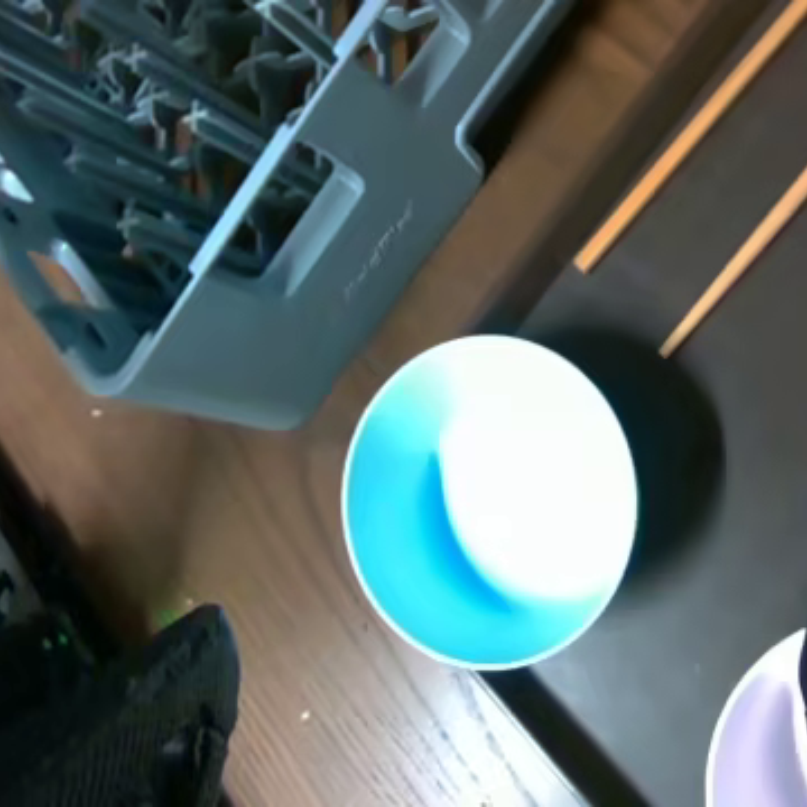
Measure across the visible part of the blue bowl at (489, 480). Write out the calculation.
True size ≈ 11.9 cm
Edges: (489, 337), (489, 669)
Size in the image = 669 - 337 = 332 px
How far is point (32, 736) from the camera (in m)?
0.062
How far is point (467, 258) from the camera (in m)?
0.335
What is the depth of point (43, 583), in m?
0.412
